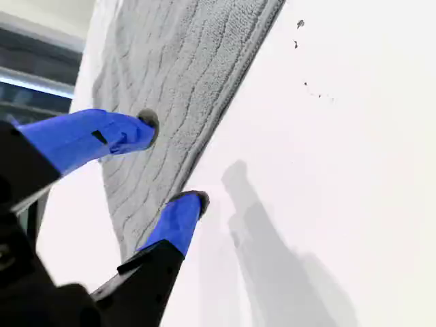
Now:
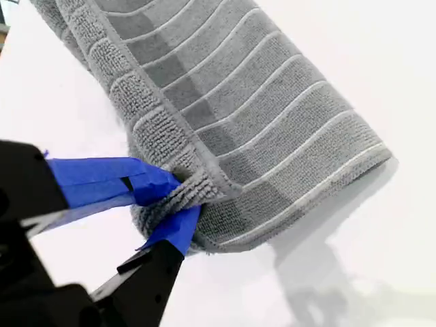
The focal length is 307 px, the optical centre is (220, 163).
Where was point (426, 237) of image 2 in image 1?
[235, 192]
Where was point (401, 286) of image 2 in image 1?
[225, 259]
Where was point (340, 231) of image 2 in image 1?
hidden
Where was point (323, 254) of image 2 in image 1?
hidden
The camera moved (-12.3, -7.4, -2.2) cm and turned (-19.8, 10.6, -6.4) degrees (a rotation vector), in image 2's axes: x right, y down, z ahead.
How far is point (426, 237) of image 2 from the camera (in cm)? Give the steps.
Same point in image 1: (235, 192)
Lens distortion: small
Corrected for the turn = (235, 192) rotated by (19.8, -10.6, 6.4) degrees = (180, 82)
Disparity in x = 180 - 426 = -246 px
Pixels from centre = 180 - 220 = -40 px
Depth = (focal length * move right - pixels from centre * move ahead) / disparity = (307 * (-12.3) - (-40) * (-2.2)) / (-246) = (-3776.1 - 88) / (-246) = -3864.1 / (-246) = 15.7 cm
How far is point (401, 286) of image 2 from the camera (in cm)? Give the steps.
Same point in image 1: (225, 259)
Lens distortion: small
Corrected for the turn = (225, 259) rotated by (19.8, -10.6, 6.4) degrees = (164, 147)
Disparity in x = 164 - 401 = -237 px
Pixels from centre = 164 - 220 = -56 px
Depth = (focal length * move right - pixels from centre * move ahead) / disparity = (307 * (-12.3) - (-56) * (-2.2)) / (-237) = (-3776.1 - 123.2) / (-237) = -3899.3 / (-237) = 16.5 cm
